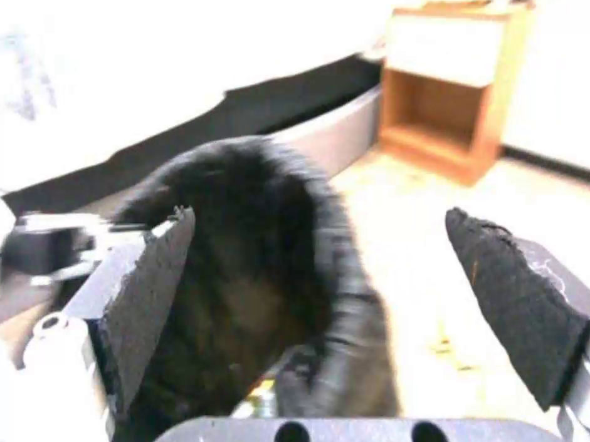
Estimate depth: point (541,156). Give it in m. 1.17 meters
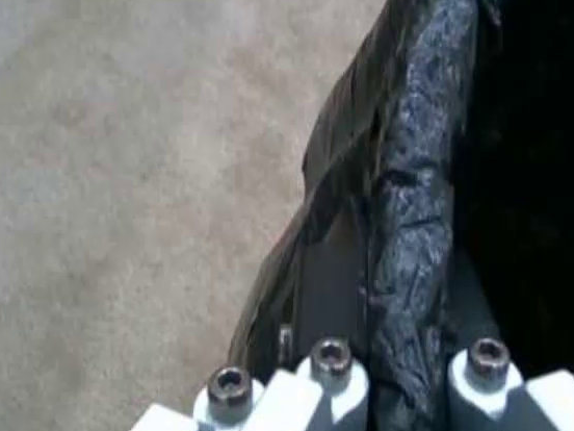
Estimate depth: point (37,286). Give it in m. 0.48 meters
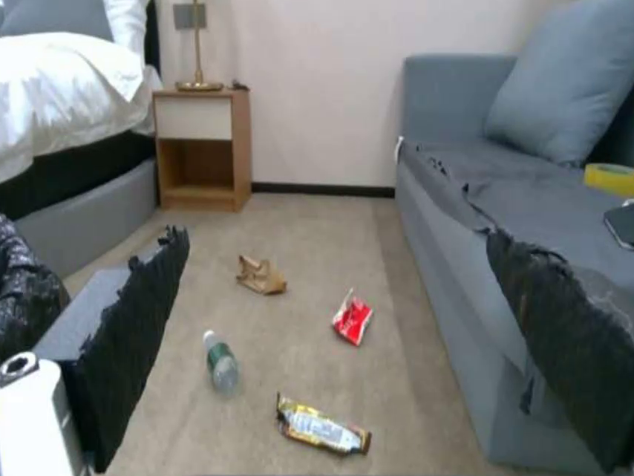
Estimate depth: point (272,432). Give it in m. 0.73 meters
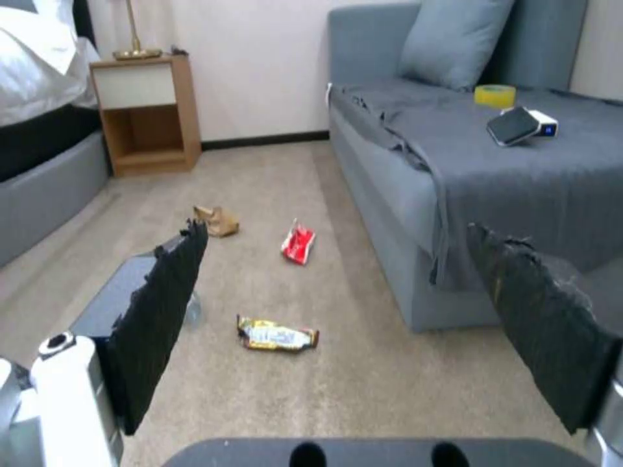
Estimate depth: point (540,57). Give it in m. 1.10 meters
